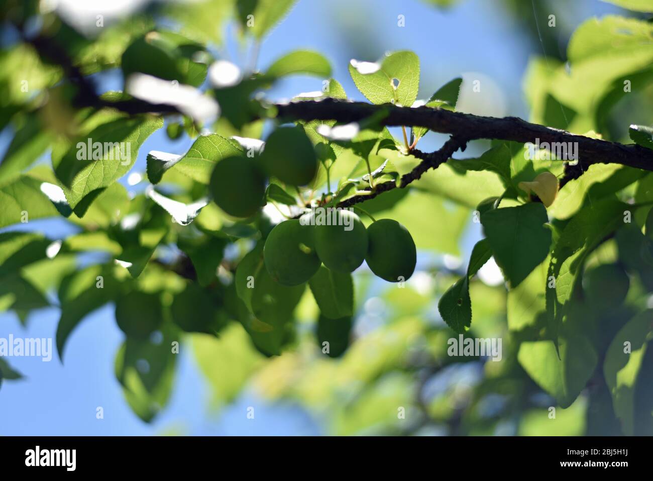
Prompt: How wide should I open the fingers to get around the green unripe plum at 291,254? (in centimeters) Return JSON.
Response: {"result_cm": 2}

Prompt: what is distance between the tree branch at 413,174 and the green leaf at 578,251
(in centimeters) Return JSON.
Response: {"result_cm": 9}

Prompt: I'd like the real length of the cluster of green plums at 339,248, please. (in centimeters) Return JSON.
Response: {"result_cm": 7}

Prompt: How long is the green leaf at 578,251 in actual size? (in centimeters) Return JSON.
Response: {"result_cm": 7}

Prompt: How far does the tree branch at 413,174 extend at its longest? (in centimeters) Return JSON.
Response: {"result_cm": 6}

